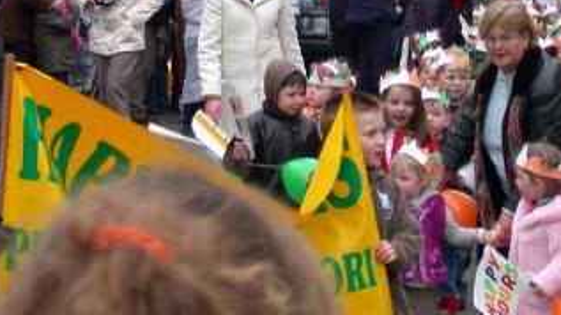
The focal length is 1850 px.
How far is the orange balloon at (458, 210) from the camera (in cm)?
764.8
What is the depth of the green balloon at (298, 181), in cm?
630.1
